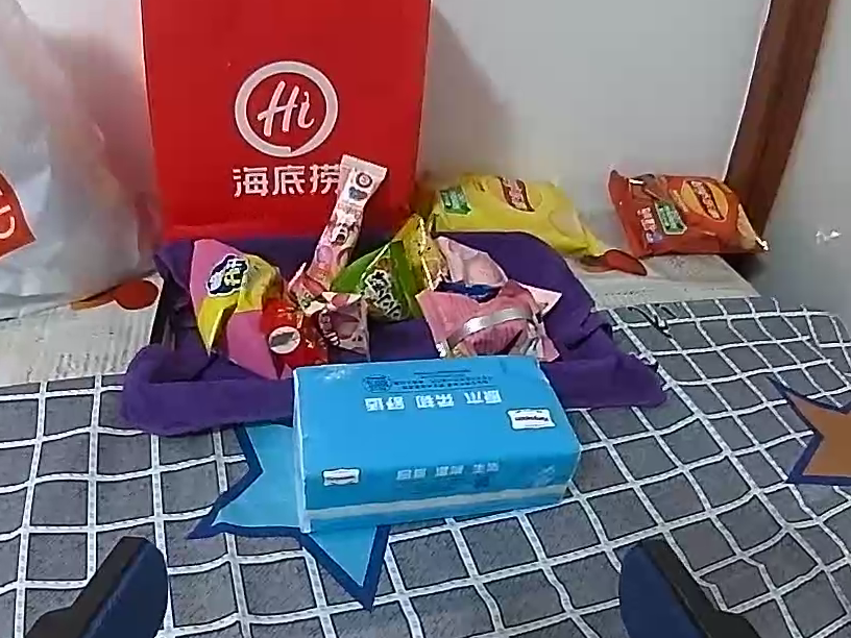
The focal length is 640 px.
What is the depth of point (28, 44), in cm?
38.5
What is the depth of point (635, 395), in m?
0.454
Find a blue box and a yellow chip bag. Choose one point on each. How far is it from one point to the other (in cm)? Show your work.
Blue box: at (402, 441), depth ≈ 33.8 cm
Yellow chip bag: at (483, 201), depth ≈ 61.5 cm
Offset across the image ≈ 22.3 cm
Depth offset = 61.5 - 33.8 = 27.7 cm
Distance = sqrt(offset across the image^2 + depth offset^2) = sqrt(22.3^2 + 27.7^2) = 35.6 cm
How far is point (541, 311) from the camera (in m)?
0.515
